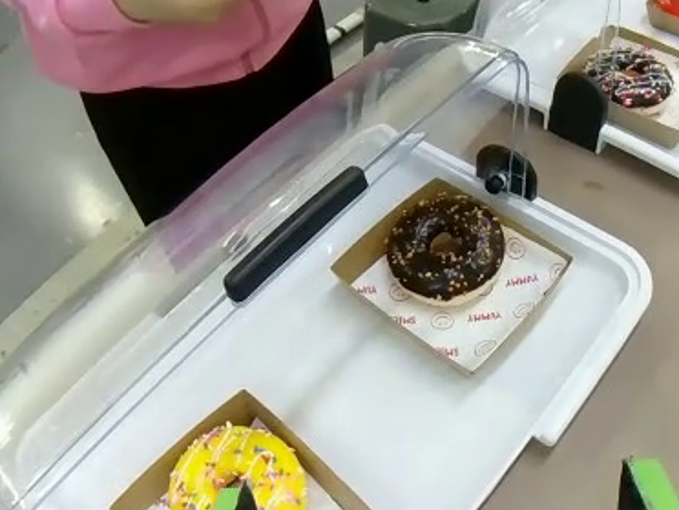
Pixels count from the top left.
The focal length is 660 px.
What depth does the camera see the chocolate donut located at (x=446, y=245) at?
51.1 cm
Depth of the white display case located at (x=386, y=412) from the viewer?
46.2 cm
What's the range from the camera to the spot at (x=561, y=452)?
42.7 cm
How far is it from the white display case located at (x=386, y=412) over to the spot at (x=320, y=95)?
22.3 cm
